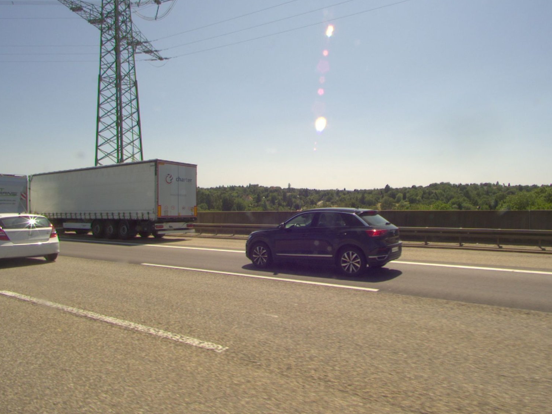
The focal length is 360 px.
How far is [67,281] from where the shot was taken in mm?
8276

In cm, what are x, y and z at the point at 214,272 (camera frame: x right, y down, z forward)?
(-149, 154, 909)

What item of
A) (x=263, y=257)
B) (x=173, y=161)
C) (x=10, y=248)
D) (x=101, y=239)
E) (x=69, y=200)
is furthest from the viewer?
(x=69, y=200)

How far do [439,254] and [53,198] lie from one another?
2384 cm

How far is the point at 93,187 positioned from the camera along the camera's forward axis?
72.4ft

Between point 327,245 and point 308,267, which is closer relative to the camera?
point 327,245

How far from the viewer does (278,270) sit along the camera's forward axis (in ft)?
30.1

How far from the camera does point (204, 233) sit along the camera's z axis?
2256 cm

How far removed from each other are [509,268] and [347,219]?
187 inches

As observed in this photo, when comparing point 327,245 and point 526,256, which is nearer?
point 327,245

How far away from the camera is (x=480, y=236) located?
13124mm

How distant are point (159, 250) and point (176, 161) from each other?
585 centimetres

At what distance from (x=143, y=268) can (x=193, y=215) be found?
9.89 metres

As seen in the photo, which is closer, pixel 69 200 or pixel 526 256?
pixel 526 256

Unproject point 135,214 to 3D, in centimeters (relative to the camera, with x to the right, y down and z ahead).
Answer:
(-731, 36, 1961)

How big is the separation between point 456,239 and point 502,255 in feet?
10.3

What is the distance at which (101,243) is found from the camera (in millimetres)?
18271

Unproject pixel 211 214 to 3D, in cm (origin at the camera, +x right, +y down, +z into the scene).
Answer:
(-402, 44, 2321)

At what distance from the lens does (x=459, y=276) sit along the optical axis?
314 inches

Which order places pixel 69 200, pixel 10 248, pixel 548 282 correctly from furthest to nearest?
pixel 69 200 → pixel 10 248 → pixel 548 282

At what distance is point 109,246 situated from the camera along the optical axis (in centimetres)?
1657

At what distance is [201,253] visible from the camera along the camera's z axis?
527 inches

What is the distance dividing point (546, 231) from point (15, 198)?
27.4 meters
